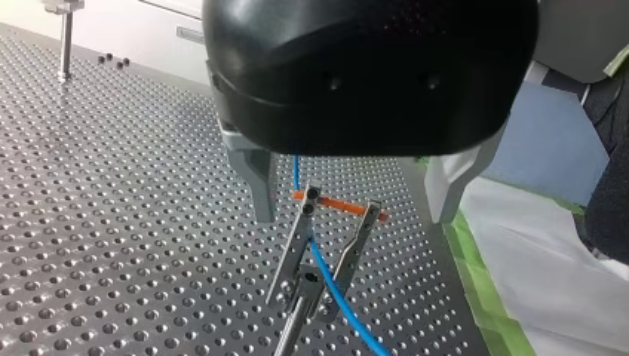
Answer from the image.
Q1. Is the spot at column 143, row 202 more remote from the camera than the forked clip at column 297, row 242?
A1. yes

Q2. Is the spot at column 109, row 111 more remote from the camera than the spot at column 393, row 300?
A2. yes

Q3. Is the spot at column 333, row 177 more remote from the camera than the spot at column 165, row 76?
A3. no

Q4. Is the spot at column 527, row 137 more remote from the camera than the spot at column 545, row 278?
A4. yes

